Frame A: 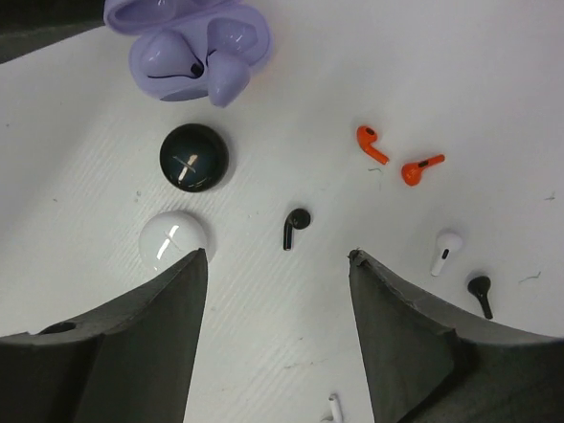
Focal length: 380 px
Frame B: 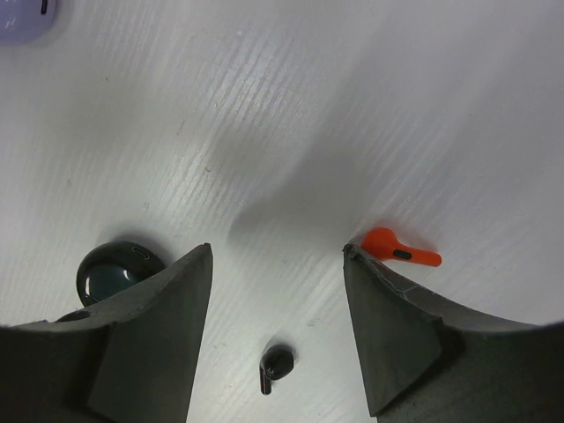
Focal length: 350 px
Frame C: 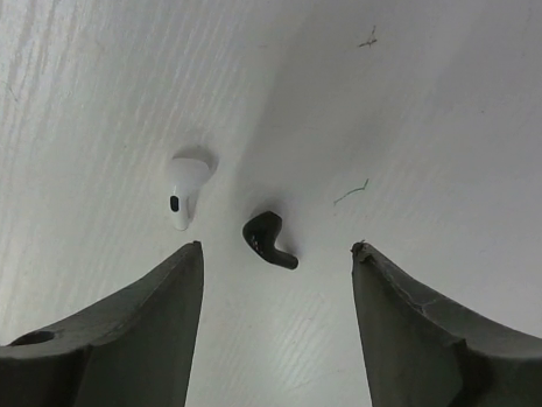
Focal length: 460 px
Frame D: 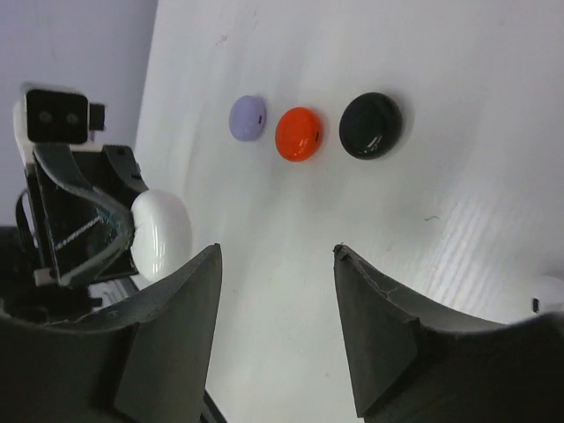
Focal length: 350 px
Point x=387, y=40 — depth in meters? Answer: 0.258
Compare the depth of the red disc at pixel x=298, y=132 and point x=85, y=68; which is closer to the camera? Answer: red disc at pixel x=298, y=132
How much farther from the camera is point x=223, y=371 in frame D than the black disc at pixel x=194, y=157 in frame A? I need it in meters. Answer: 0.146
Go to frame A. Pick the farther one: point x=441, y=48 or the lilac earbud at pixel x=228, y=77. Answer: point x=441, y=48
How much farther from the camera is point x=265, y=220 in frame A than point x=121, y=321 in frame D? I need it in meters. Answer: 0.208
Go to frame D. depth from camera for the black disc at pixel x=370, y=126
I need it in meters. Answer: 0.244
